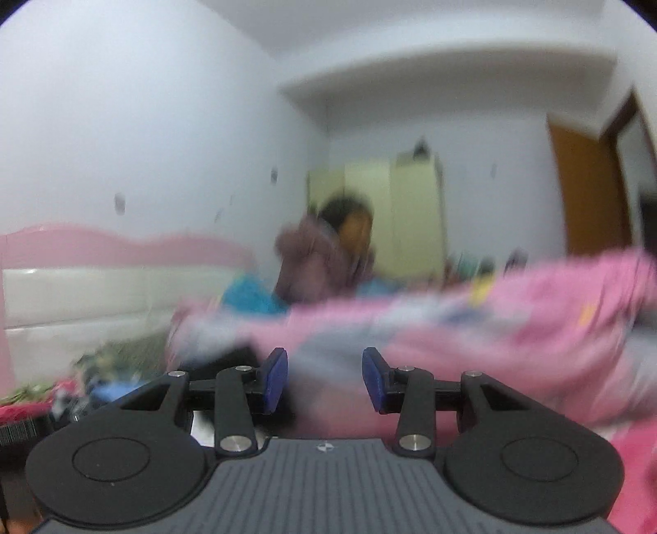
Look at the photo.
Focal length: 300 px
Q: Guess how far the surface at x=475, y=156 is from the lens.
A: Depth: 2.231 meters.
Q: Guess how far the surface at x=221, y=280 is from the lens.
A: Depth: 1.517 meters.
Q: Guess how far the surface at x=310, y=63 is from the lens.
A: Depth: 2.060 meters.
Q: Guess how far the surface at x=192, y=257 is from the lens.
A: Depth: 1.385 meters.
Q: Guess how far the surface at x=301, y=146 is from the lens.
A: Depth: 2.395 meters.
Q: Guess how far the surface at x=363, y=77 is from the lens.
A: Depth: 2.158 meters.
